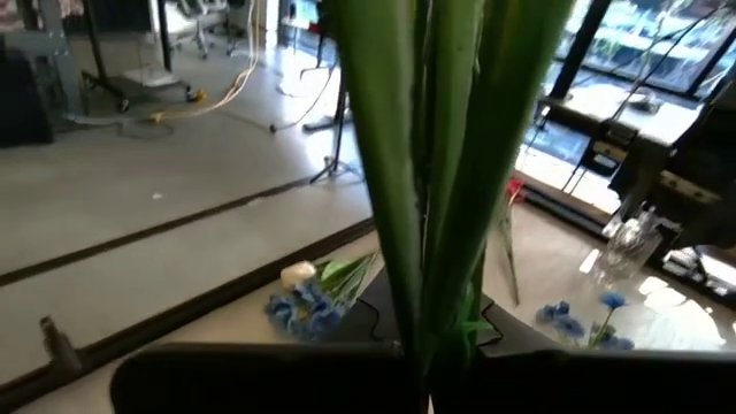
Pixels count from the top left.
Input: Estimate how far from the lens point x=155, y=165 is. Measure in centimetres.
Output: 220
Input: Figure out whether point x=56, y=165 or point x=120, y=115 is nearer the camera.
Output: point x=56, y=165
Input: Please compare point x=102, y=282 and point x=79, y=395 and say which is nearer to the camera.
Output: point x=79, y=395
